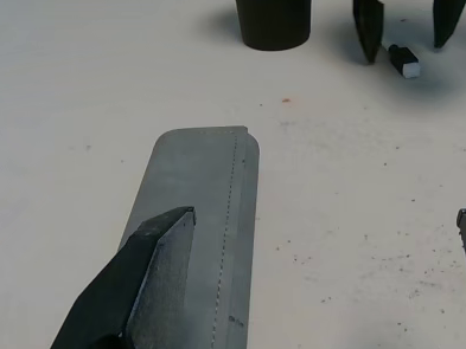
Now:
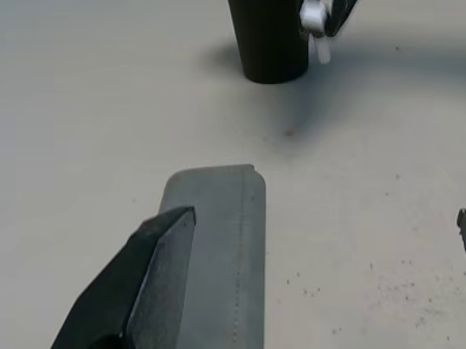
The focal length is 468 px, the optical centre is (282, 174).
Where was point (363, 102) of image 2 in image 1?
[365, 72]
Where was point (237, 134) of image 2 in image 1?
[233, 99]
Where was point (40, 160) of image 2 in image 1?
[27, 117]
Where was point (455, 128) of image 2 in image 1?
[459, 101]
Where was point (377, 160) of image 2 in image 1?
[377, 130]
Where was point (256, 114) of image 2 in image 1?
[254, 80]
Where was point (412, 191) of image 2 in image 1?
[411, 162]
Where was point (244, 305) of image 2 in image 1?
[230, 268]
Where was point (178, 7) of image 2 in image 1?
out of view
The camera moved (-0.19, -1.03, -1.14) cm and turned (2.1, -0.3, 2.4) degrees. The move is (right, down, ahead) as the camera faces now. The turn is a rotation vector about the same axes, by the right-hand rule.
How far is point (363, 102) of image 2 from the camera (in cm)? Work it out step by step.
In image 1: (365, 72)
Lens distortion: small
Without the rotation = (365, 72) rotated by (-2.1, 0.3, -2.4) degrees = (363, 86)
Disparity in y = 86 − 102 = -16 px
Pixels from centre = 86 − 174 = -88 px
Depth = (focal length × move down − pixels from centre × move ahead) ÷ disparity = (468 × (-1.03) − (-88) × (-1.14)) ÷ (-16) = (-482.04 − 100.32) ÷ (-16) = -582.36 ÷ (-16) = 36.4 cm
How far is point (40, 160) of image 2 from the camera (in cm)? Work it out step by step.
In image 1: (27, 117)
Lens distortion: small
Without the rotation = (27, 117) rotated by (-2.1, 0.3, -2.4) degrees = (29, 145)
Disparity in y = 145 − 160 = -15 px
Pixels from centre = 145 − 174 = -29 px
Depth = (focal length × move down − pixels from centre × move ahead) ÷ disparity = (468 × (-1.03) − (-29) × (-1.14)) ÷ (-15) = (-482.04 − 33.06) ÷ (-15) = -515.1 ÷ (-15) = 34.3 cm
